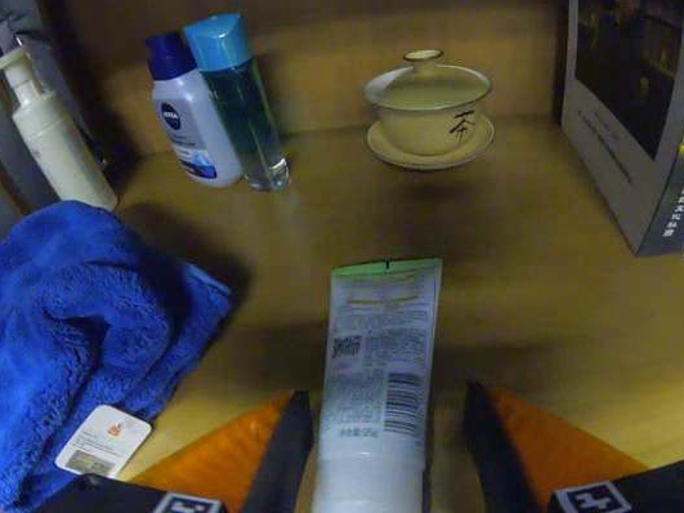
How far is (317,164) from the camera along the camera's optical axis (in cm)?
32.0

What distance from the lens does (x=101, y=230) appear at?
0.191m

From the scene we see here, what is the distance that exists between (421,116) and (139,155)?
31.5 centimetres

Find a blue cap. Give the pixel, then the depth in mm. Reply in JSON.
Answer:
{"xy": [169, 58], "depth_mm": 238}

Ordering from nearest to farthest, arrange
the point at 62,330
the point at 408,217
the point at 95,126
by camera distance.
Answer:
the point at 62,330 < the point at 408,217 < the point at 95,126

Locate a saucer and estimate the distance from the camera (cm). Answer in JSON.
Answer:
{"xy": [428, 161], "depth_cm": 26.8}

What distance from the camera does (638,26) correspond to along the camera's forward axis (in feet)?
0.454

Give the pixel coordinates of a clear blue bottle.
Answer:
[240,101]

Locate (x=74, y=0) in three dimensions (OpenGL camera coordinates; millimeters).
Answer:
(-258, 258, -255)

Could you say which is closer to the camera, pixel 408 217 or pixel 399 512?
pixel 399 512

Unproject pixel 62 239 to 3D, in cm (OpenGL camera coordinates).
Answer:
(-15.0, 0.8, -19.0)

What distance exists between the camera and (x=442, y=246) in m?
0.231

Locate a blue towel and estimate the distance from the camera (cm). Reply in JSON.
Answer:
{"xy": [63, 343], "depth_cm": 13.6}

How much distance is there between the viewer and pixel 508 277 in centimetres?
20.6

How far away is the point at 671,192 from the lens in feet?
0.505

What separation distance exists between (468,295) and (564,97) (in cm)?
21.3

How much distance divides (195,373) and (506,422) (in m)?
0.153

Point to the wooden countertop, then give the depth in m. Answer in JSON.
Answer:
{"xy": [643, 356], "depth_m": 0.152}

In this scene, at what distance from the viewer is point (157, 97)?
0.263 meters

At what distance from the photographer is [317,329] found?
0.208 meters

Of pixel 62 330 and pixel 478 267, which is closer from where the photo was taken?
pixel 62 330

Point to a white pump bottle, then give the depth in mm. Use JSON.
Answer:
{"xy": [53, 130], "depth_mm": 259}

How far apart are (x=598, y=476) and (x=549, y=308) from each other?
124 mm
